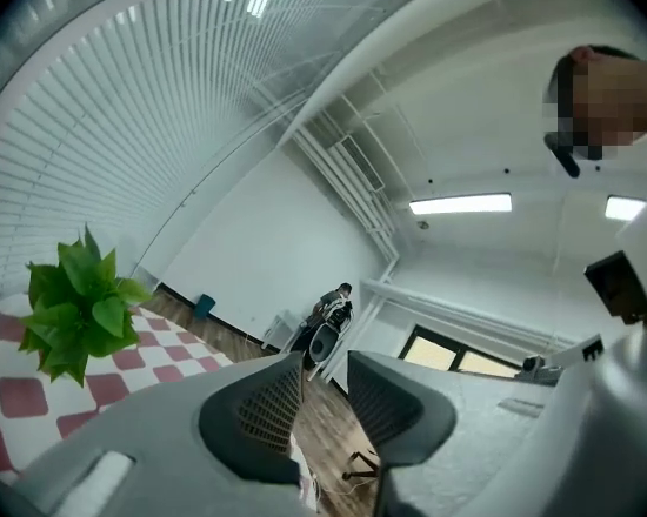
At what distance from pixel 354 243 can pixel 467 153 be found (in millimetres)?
2375

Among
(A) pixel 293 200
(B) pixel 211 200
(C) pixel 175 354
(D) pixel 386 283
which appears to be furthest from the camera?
(D) pixel 386 283

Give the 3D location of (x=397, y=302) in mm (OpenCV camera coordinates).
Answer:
(1445, 862, 3259)

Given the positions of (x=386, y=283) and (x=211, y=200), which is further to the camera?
(x=386, y=283)

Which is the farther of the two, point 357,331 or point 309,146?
point 357,331

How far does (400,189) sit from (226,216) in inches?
108.20

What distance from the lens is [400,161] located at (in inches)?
93.77

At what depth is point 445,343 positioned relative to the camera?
2.362m

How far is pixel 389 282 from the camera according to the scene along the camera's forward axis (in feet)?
11.114

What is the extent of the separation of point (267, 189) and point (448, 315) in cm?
319.1

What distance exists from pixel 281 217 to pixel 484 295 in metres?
3.320

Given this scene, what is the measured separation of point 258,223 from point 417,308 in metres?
2.961

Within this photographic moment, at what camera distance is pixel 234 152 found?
1.104m

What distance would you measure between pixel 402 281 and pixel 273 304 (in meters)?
2.478

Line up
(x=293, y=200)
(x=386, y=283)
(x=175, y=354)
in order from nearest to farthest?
(x=175, y=354)
(x=293, y=200)
(x=386, y=283)

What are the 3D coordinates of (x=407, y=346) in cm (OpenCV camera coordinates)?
(148.9, 154.7, 274.4)

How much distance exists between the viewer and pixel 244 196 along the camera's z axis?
7.518 ft

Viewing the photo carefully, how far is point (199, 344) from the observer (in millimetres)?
552

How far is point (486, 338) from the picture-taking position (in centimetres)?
188.6

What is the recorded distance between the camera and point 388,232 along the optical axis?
10.420 ft

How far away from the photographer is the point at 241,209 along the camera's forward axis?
2294 millimetres

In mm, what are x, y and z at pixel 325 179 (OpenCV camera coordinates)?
(27, -1400, 2990)

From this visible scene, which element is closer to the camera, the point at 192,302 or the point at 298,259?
the point at 192,302
